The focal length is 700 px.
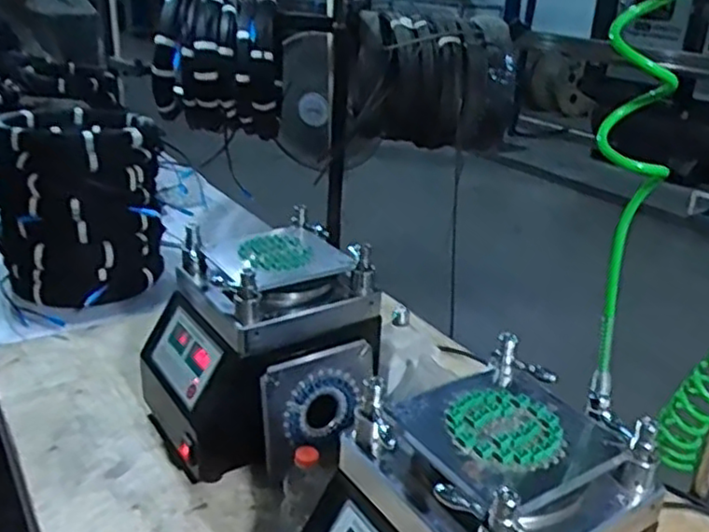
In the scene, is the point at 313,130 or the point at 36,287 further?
the point at 313,130

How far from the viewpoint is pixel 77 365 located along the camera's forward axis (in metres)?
1.20

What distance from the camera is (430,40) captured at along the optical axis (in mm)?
1484

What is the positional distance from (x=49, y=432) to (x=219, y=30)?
91.0 centimetres

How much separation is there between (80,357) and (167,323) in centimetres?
28.7

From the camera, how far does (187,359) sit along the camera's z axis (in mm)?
968

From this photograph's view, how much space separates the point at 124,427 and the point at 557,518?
2.282 feet

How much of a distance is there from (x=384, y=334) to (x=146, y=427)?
381mm

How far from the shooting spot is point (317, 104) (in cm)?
228.8

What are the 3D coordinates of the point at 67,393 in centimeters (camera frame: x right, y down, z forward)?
(-46.1, 20.5, 114.2)

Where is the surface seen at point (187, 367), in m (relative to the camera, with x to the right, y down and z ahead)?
(-0.229, 0.139, 0.972)

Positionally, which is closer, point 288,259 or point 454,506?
point 454,506

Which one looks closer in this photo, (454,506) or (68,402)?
(454,506)

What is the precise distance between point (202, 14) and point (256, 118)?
24.1 centimetres

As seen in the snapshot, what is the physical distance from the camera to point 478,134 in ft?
5.02

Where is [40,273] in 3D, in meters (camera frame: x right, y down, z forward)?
(-0.629, 0.016, 1.426)

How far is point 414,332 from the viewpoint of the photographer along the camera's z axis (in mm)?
1052

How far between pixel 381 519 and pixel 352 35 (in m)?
1.17

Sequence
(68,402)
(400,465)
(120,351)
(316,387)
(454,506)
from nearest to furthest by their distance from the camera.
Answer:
(454,506)
(400,465)
(316,387)
(68,402)
(120,351)

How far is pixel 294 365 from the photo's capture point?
930 mm

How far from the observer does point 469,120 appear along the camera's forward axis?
1.49 meters

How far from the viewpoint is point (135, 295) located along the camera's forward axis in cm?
156.2

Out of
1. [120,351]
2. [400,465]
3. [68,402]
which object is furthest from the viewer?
[120,351]
